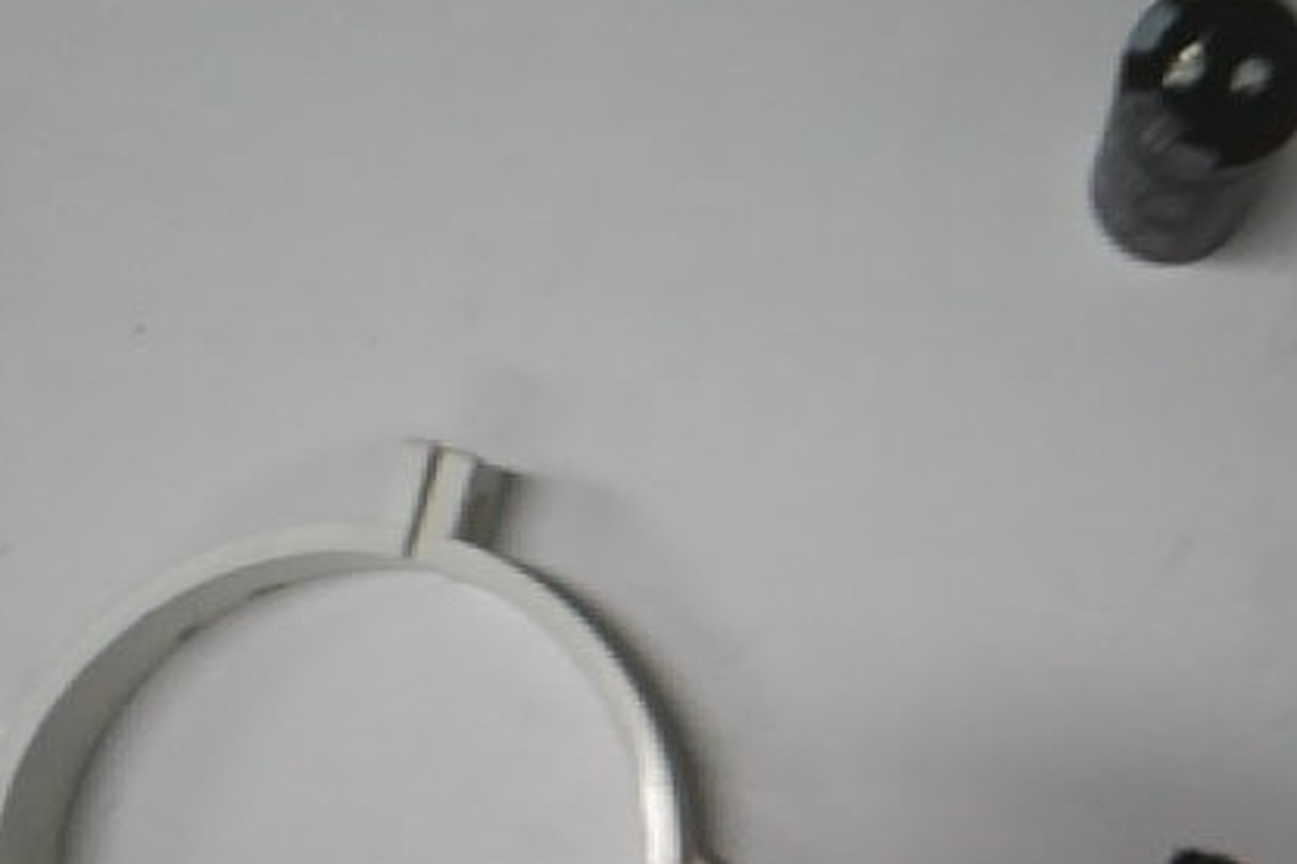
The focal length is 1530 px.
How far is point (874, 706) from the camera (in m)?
0.272
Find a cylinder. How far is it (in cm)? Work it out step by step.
Location: (1205, 113)
Edge pixels: (1118, 80), (1271, 157)
Size in the image = √((1271 - 1118)² + (157 - 80)²) = 171 px
Physical size ≈ 2.6 cm
Depth = focal length · physical size / size in the image = 1530 · 2.6 / 171 = 23.3 cm
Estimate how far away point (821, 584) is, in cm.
27.6
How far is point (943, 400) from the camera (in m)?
0.280
